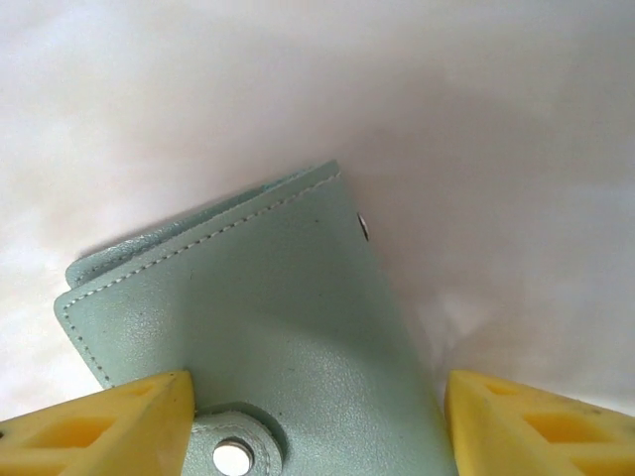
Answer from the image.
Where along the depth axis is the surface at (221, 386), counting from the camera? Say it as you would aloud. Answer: nine centimetres
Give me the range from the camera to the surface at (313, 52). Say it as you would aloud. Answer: eight centimetres
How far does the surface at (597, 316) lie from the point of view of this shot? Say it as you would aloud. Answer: nine centimetres
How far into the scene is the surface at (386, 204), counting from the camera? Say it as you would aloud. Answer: nine centimetres
